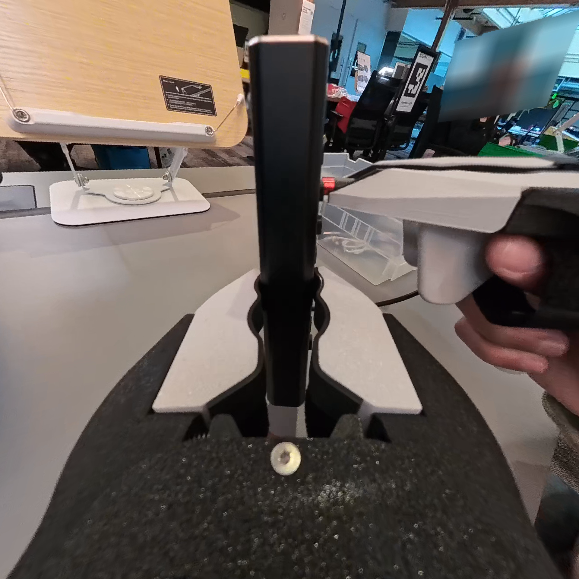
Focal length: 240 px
Need depth of pixel x=368, y=156 from the camera. Tell me briefly.
360.0 centimeters or so.
Let me know the depth of pixel x=171, y=75. Tell me briefly.
Close to 32.2 centimeters.
quick q: pixel x=516, y=460 under 10 centimeters from the cam?
nope
What's the distance from my viewpoint to pixel x=365, y=99? Tell me briefly.
The depth is 238.0 centimeters.
